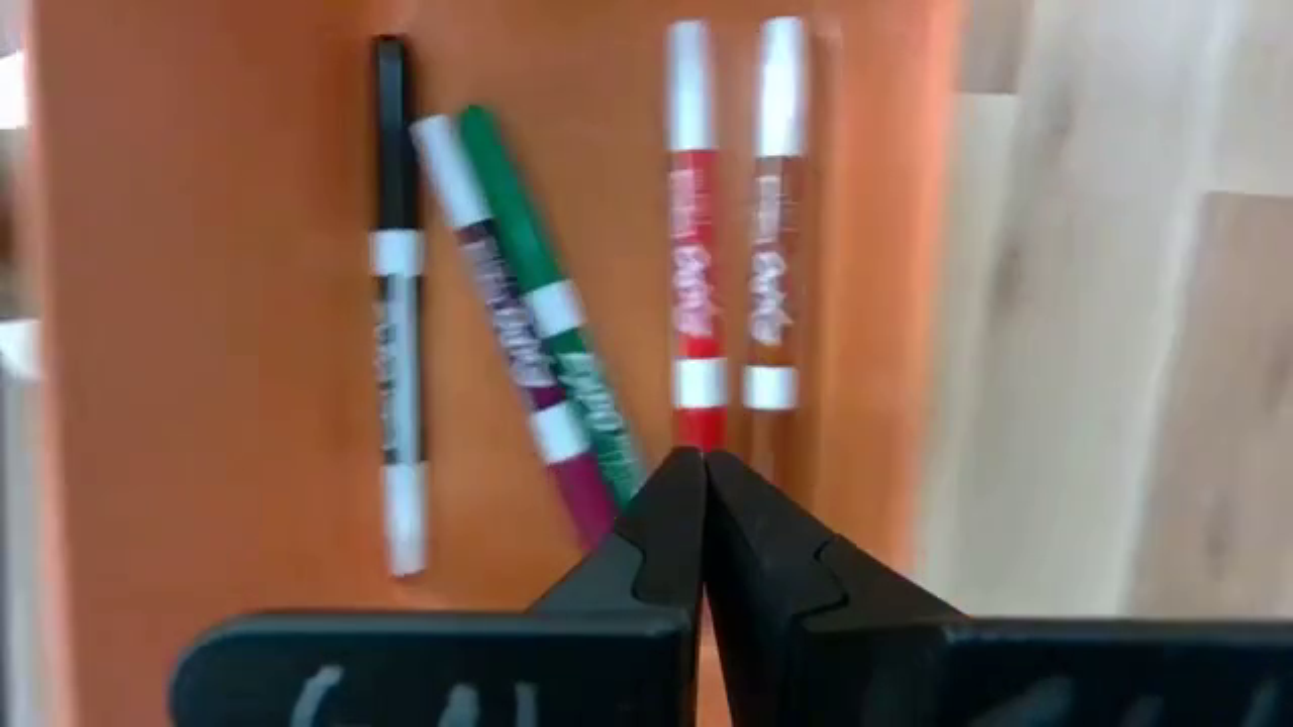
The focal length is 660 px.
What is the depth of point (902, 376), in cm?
16.0
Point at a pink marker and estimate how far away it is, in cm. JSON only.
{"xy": [554, 421], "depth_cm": 15.8}
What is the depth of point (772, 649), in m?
0.068
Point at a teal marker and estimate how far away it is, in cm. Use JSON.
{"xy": [550, 295], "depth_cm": 15.4}
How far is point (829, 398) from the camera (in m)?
0.158
